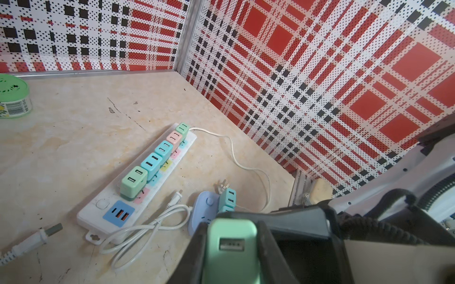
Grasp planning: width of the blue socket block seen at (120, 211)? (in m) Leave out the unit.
0.034
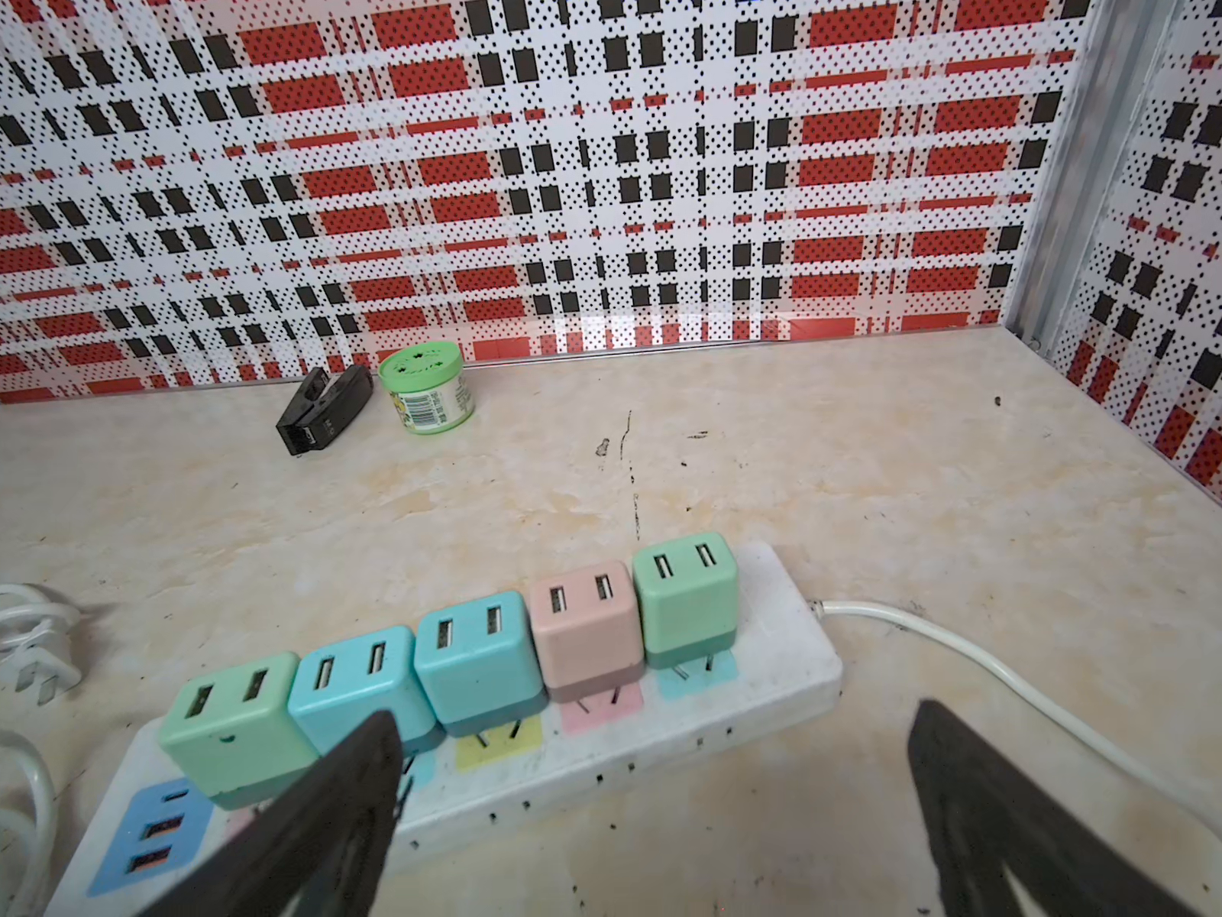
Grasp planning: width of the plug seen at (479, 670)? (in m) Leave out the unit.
0.040
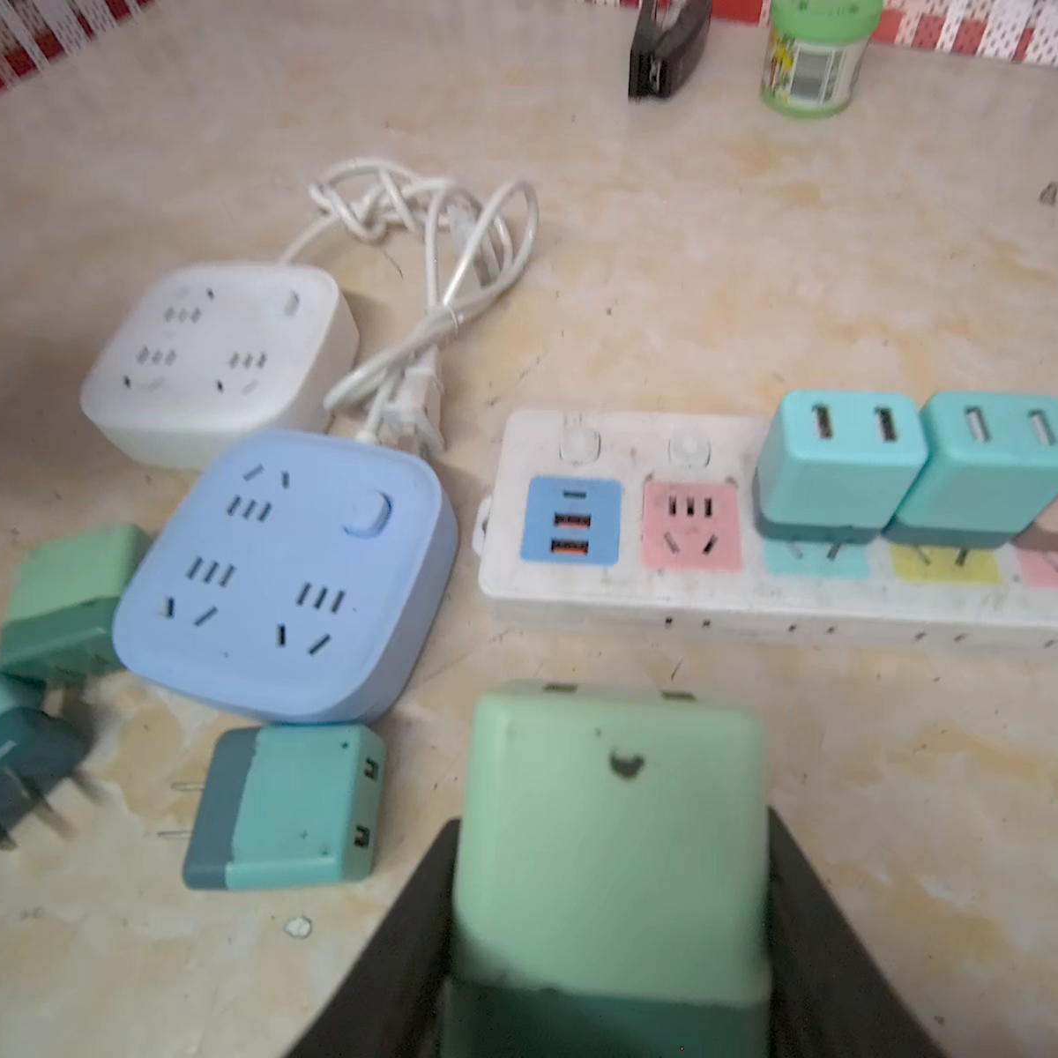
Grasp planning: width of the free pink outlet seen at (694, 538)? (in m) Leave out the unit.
0.034
